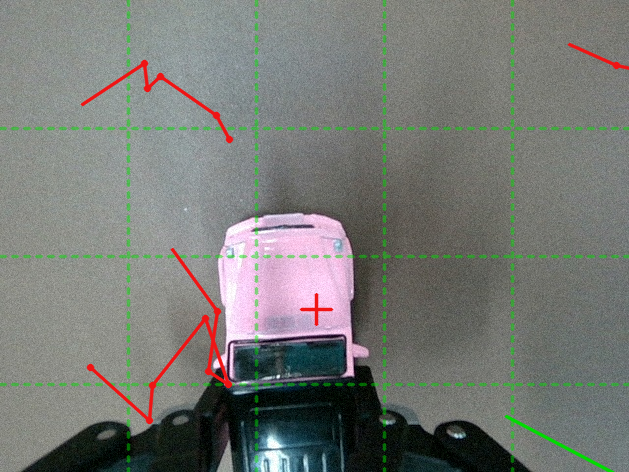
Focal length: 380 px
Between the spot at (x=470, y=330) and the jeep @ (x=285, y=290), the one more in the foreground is the jeep @ (x=285, y=290).
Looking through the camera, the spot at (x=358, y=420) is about 12.3 cm away.
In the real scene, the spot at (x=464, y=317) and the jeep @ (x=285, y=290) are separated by 8.9 cm, point to point.
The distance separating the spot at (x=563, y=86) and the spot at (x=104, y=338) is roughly 22.2 cm.
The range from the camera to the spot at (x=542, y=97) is 15.6 cm.
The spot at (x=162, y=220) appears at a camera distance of 15.8 cm.
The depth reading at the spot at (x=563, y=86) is 15.5 cm.
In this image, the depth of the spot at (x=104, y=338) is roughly 16.6 cm.
